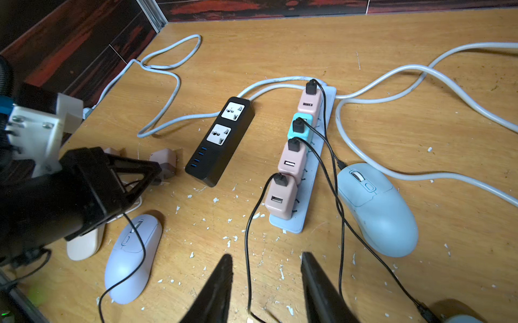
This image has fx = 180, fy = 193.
1. Jaw opening for the black power strip seen at [205, 166]?
a. 2.6 centimeters
b. 5.6 centimeters
b
2. From where this photo was taken, how far away is the black power strip seen at [205, 166]?
a. 28.7 centimeters
b. 19.3 centimeters
a
3. Looking at this photo, what's the depth of the blue mouse seen at [382, 213]?
a. 33.2 centimeters
b. 20.1 centimeters
c. 7.4 centimeters
d. 12.1 centimeters
b
4. The black power strip seen at [205, 166] length?
a. 6.5 centimeters
b. 15.6 centimeters
c. 10.1 centimeters
d. 4.2 centimeters
b
